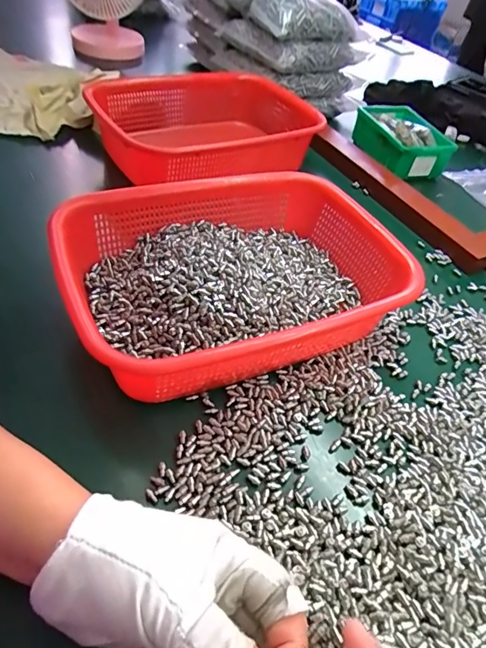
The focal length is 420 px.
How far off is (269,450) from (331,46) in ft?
2.202

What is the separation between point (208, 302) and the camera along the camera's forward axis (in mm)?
337

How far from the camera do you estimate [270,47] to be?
2.155 ft

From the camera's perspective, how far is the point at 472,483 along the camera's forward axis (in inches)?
12.13

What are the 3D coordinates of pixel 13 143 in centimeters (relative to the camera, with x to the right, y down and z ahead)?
(-31.2, -24.5, 57.3)

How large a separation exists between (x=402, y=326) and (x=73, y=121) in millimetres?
518

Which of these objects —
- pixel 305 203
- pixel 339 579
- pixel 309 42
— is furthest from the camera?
pixel 309 42

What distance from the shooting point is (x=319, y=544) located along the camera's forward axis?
0.264 metres

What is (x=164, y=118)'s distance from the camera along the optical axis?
0.635 m

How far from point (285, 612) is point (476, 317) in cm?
36.0

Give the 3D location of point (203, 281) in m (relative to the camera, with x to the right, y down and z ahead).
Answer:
(-0.033, -0.035, 0.349)

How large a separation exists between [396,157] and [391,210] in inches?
3.17

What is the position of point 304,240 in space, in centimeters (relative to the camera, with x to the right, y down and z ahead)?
(6.9, -9.4, 47.7)

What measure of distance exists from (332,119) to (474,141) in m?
0.260

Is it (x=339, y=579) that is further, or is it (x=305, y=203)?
(x=305, y=203)

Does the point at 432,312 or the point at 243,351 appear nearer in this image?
the point at 243,351

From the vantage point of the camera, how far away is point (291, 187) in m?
0.449

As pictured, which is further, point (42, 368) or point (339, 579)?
point (42, 368)

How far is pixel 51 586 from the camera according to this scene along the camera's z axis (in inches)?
6.98

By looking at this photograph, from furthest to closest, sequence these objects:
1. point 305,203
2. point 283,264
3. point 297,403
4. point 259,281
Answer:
point 305,203
point 283,264
point 259,281
point 297,403

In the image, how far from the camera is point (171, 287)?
0.345 meters

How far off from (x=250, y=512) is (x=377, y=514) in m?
0.087

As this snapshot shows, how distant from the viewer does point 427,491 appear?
11.80 inches
